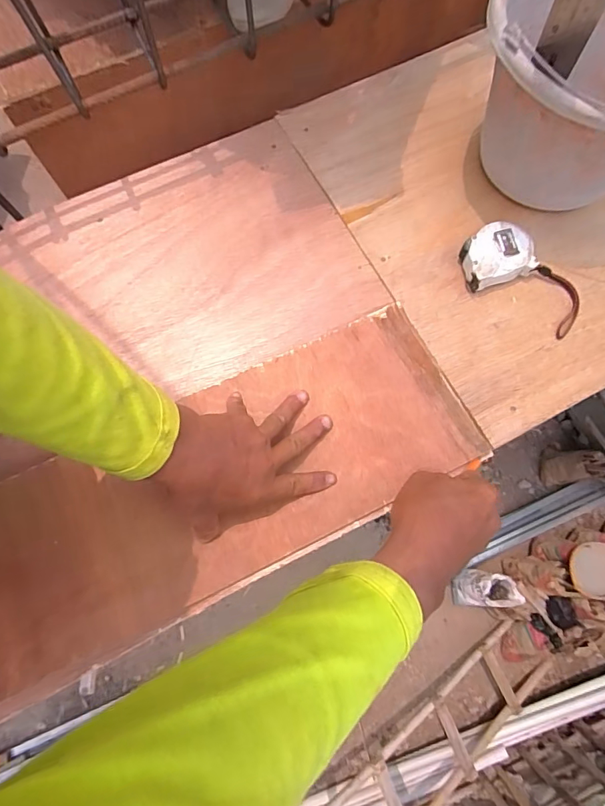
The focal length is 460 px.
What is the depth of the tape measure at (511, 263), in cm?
50.6
